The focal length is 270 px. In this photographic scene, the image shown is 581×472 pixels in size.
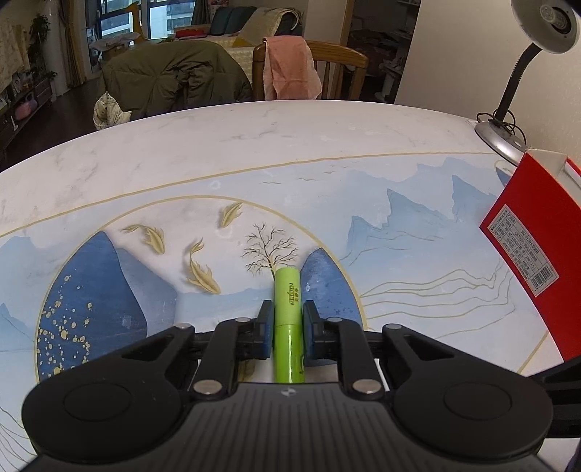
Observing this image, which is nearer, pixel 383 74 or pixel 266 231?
pixel 266 231

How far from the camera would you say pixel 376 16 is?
10.717 ft

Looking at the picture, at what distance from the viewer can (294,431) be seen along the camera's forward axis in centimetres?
4.7

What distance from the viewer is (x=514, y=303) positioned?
0.197 metres

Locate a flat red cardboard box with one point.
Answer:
(527, 247)

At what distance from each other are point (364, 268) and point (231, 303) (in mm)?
106

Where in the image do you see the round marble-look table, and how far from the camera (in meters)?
[254,145], 0.311 meters

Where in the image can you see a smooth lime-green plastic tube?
(288,320)

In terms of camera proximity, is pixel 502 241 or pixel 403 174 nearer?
pixel 502 241

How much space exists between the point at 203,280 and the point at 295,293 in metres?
0.072

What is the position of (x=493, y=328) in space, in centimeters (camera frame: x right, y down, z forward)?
(18.1, 7.6, 17.9)

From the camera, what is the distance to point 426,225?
252 millimetres

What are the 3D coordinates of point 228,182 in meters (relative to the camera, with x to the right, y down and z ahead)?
(-0.058, -0.059, 0.261)

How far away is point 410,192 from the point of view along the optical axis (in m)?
0.284

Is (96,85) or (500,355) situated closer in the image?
(500,355)

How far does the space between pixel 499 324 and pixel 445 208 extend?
5.76 inches

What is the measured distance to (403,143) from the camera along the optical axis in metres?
0.365

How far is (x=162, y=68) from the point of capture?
78.7 cm

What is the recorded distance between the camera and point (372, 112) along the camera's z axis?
0.432 m

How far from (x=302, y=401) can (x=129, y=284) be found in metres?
0.173
